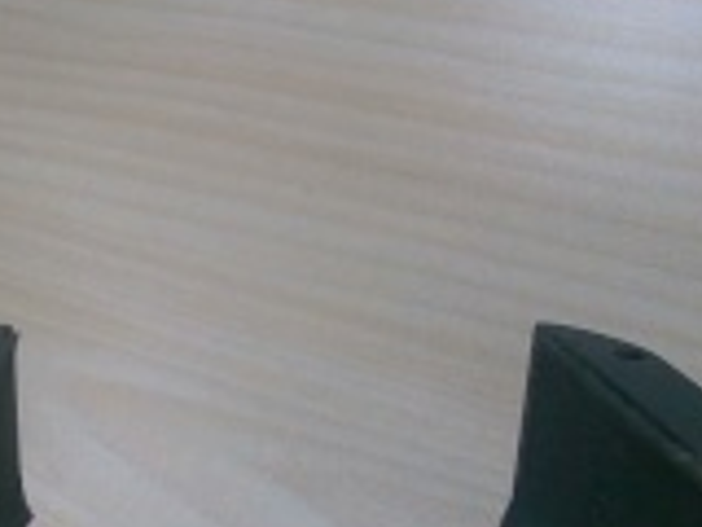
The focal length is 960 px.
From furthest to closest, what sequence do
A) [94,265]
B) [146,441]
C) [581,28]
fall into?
[581,28] → [94,265] → [146,441]

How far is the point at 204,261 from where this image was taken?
218 millimetres

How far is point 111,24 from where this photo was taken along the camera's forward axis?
10.67 inches

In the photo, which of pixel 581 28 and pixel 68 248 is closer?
pixel 68 248

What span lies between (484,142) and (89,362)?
0.338ft

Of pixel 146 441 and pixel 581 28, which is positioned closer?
pixel 146 441

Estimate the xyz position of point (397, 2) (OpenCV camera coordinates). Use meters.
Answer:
(0.011, -0.068, 0.261)

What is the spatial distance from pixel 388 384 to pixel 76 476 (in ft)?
0.22

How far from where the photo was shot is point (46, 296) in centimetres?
21.7

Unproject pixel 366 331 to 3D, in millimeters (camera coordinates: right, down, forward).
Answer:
(2, 14, 204)

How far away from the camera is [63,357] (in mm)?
207

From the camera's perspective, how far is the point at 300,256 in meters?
0.22

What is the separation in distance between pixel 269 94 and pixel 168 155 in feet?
0.10

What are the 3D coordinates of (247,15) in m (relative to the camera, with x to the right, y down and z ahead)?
(-0.029, -0.068, 0.265)

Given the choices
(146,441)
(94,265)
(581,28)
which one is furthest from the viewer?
(581,28)

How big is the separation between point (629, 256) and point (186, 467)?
100 millimetres

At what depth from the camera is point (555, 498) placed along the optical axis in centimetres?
10.0

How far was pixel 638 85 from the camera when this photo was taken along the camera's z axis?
0.769 feet

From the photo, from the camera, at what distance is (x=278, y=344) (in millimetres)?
204

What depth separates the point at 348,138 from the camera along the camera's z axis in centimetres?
23.5

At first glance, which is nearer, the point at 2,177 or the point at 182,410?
the point at 182,410

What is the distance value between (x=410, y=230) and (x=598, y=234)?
39 mm

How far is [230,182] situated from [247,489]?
0.08 m
